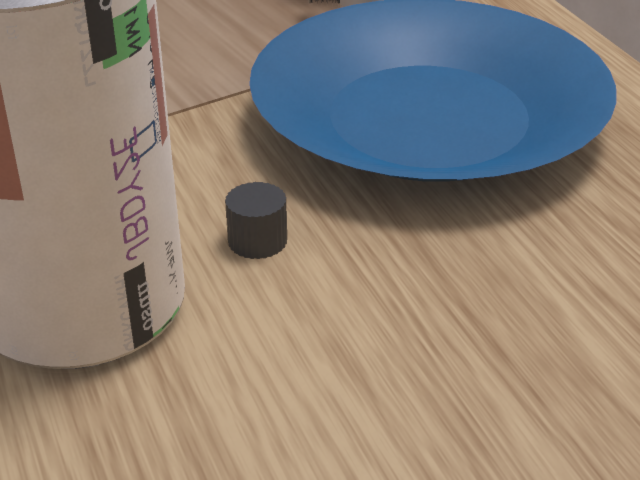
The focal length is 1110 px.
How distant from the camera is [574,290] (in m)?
0.358

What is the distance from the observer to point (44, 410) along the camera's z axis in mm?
316

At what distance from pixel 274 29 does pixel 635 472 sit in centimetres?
27.9

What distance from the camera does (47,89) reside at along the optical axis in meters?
0.269

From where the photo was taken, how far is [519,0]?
0.528 m

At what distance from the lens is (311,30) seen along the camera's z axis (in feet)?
1.523

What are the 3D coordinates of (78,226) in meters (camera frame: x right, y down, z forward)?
(-0.064, -0.004, 0.295)

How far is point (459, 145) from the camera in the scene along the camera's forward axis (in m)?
0.419

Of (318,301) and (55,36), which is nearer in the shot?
(55,36)

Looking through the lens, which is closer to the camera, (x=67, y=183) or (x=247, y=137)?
(x=67, y=183)

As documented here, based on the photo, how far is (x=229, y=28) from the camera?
0.503 metres

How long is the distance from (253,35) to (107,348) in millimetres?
216

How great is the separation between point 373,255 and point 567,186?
8.3cm

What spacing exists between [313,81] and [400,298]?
0.418 ft

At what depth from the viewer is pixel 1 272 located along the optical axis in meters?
0.305

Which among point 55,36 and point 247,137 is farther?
point 247,137

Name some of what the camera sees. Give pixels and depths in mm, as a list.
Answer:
- cap (256, 220): 362 mm

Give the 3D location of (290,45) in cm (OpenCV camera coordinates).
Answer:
(-1.2, -8.0, 45.4)
